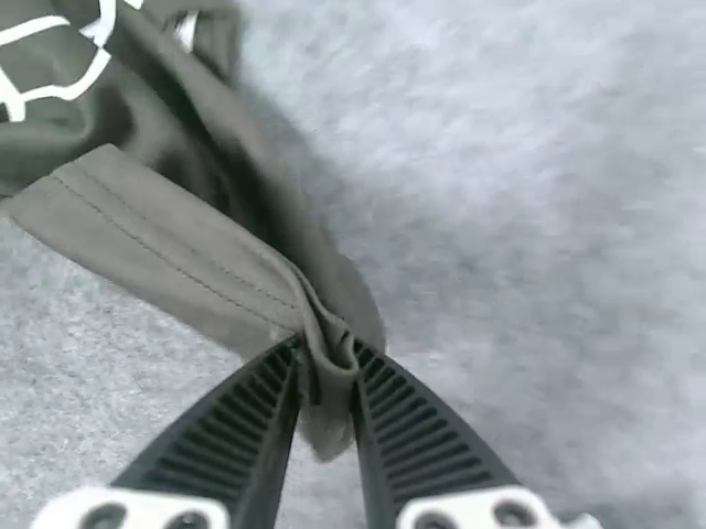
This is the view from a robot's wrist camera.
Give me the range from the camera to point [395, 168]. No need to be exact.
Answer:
211 mm
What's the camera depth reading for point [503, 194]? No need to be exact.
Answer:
221 mm
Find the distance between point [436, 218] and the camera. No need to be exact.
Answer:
219 mm
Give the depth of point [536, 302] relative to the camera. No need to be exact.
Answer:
235 mm
